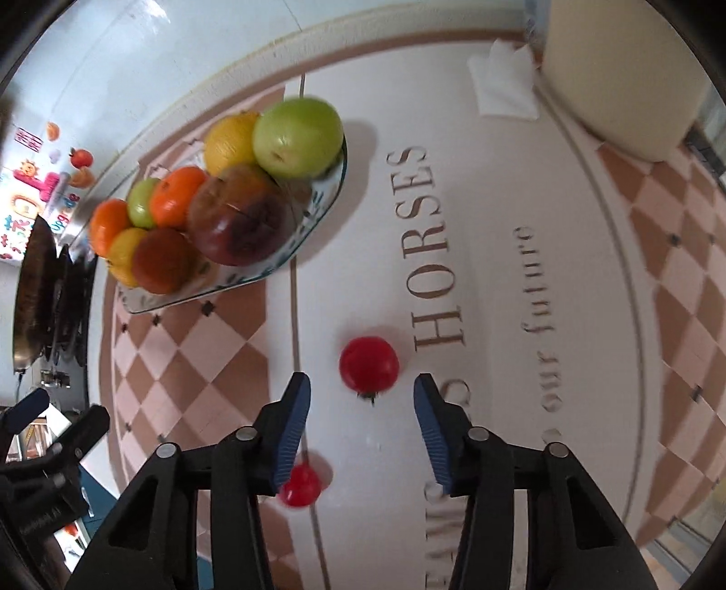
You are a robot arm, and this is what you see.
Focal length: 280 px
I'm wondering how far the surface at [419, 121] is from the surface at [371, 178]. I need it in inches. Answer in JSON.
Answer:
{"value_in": 2.7}
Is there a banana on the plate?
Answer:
No, there isn't.
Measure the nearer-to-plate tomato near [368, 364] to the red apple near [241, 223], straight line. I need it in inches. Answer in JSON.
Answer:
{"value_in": 4.0}
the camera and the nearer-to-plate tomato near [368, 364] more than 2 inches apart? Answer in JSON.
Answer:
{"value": true}
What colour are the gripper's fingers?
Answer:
The gripper's fingers are black.
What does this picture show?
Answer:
A black robot gripper is positioned over a table with printed lettering and a checkered diamond pattern, where two small red round fruits lie near a plate of assorted fruit.
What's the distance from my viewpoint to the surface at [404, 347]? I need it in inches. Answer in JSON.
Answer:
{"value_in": 6.2}
